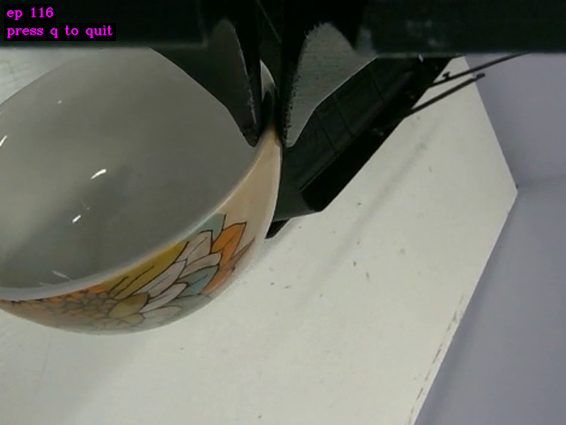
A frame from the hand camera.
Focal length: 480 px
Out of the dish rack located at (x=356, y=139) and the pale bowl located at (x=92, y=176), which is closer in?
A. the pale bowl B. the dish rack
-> A
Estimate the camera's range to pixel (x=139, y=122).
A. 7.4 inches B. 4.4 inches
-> A
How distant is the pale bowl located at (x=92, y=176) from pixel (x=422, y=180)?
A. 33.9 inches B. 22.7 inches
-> B
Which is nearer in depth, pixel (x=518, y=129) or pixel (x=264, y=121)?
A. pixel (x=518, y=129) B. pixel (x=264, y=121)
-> B
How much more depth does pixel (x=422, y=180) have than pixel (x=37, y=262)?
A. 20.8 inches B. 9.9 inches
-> A
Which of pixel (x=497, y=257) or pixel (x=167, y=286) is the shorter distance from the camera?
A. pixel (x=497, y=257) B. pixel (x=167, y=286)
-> B
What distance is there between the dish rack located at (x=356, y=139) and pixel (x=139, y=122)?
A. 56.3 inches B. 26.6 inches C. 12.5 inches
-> C
